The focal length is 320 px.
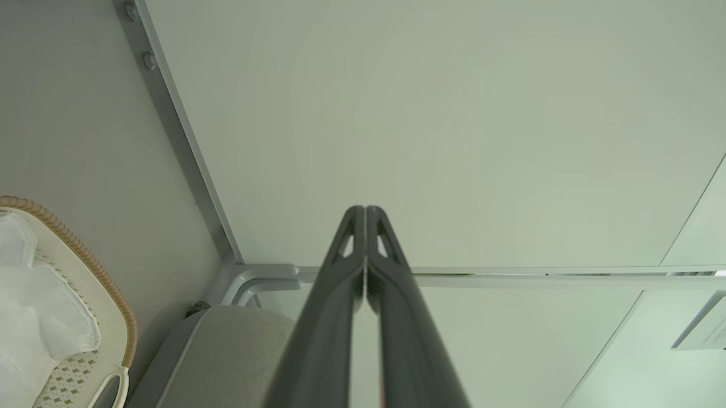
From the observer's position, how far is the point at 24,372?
364mm

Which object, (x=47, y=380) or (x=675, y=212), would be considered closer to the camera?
(x=47, y=380)

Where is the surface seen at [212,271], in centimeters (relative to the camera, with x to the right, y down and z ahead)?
(-44.5, 20.0, 92.5)

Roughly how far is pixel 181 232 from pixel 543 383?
1231 mm

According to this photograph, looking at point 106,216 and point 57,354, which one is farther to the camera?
point 106,216

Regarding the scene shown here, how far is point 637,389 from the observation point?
102.0cm

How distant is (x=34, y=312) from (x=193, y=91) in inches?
19.33

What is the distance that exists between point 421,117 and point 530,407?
1140 mm

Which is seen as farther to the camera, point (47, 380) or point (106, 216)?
point (106, 216)

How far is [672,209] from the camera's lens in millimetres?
705

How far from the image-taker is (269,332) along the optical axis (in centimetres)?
69.8

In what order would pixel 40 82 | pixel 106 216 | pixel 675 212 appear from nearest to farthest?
pixel 40 82 < pixel 106 216 < pixel 675 212

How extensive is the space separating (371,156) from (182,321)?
2.014 feet

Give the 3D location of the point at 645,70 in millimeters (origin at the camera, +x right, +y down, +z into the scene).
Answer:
(503, -238, 569)

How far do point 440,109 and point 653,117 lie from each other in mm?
401

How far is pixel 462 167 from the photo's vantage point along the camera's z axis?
72.6 centimetres

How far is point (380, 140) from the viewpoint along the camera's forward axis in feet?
2.349

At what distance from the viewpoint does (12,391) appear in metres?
0.347

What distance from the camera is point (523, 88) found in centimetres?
62.1

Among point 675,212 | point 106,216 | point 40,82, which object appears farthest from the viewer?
point 675,212

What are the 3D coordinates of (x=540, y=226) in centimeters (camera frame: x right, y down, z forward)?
(42.7, 5.3, 77.0)

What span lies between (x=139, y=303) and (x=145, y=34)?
55.1 centimetres

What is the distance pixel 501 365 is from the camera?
100.6cm
